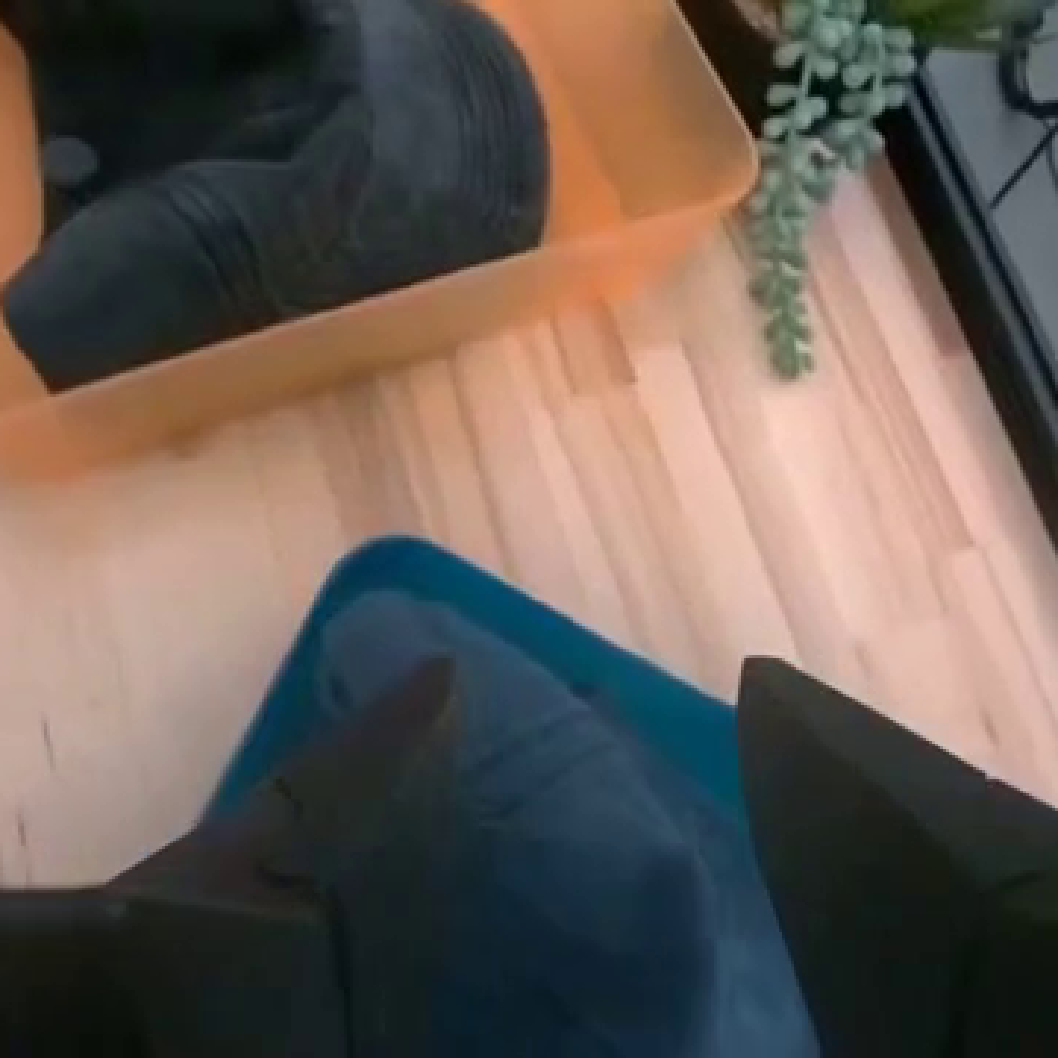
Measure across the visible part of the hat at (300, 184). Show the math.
Real size: about 16.3 cm
Edge pixels: (47, 194), (549, 175)
Size in the image = sqrt((549 - 47)^2 + (194 - 175)^2) = 502 px
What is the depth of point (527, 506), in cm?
31.9
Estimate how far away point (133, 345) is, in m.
0.237
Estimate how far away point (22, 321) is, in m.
0.225
